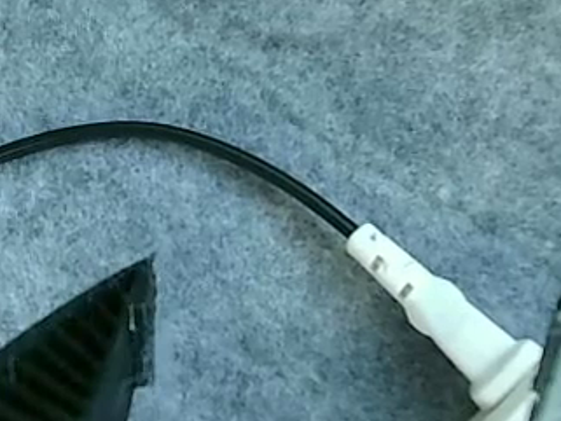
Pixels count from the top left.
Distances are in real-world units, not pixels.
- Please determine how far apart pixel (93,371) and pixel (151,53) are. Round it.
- 9 centimeters
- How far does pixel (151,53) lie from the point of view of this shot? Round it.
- 17 centimeters
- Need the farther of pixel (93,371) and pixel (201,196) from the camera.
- pixel (201,196)
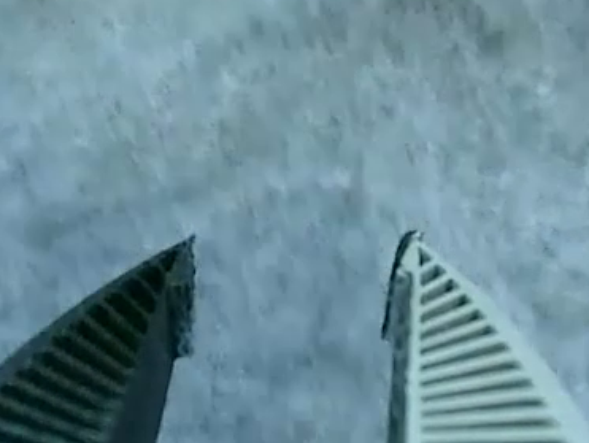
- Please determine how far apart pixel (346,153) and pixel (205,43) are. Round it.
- 4 centimeters
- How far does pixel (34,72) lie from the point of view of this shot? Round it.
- 15 centimeters
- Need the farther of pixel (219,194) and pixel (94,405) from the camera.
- pixel (219,194)
